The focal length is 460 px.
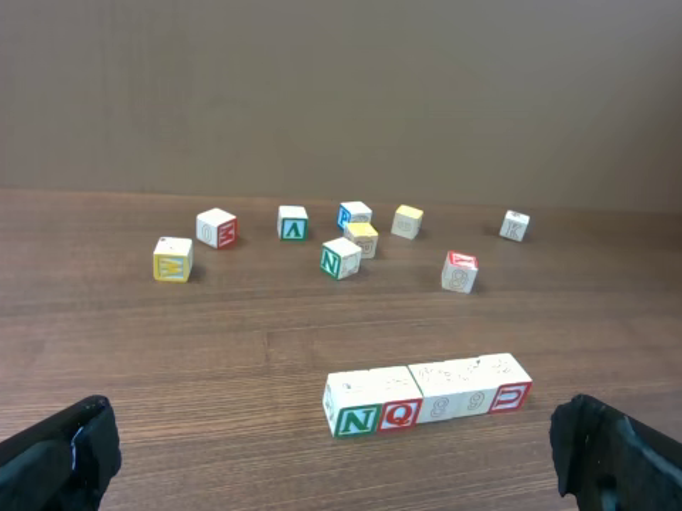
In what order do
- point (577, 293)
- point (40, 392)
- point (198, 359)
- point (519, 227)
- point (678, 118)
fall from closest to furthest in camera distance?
point (40, 392), point (198, 359), point (577, 293), point (519, 227), point (678, 118)

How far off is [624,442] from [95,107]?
0.58 metres

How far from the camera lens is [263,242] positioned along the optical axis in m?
0.51

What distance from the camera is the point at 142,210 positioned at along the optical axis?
53.9cm

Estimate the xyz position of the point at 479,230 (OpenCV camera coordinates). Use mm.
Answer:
(190, -34, 632)

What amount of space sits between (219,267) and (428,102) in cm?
35.9

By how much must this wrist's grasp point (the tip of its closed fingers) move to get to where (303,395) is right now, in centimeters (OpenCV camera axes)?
(-2.7, 6.6, 23.4)

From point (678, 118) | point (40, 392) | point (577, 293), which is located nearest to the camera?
point (40, 392)

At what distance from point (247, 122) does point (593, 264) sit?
0.48 metres

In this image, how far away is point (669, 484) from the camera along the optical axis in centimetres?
6.6

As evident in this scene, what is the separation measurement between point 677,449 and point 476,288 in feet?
1.44

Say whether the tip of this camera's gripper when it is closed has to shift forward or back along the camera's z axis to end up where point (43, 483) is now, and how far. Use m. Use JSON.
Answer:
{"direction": "back", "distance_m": 0.022}

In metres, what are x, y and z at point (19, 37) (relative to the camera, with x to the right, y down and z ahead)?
(-0.330, -0.224, 0.470)

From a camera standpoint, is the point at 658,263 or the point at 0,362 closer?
the point at 0,362

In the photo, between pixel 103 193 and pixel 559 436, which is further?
pixel 103 193

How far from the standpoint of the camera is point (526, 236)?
642 mm

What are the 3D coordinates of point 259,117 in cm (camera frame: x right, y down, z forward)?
(-10.1, -17.1, 57.1)

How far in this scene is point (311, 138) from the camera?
60.2 cm

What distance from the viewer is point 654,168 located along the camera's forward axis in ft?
2.54

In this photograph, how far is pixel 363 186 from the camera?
657 mm

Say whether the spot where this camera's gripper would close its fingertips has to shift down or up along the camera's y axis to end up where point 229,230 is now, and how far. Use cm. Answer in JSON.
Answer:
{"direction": "up", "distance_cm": 6.0}

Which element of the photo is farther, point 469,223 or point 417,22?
point 469,223

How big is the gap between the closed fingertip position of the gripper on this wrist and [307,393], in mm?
246

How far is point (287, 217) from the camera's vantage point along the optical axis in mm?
515

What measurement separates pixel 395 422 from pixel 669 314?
0.39 meters

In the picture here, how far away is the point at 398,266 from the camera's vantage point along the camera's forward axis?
513mm

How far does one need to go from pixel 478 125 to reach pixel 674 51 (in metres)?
0.32
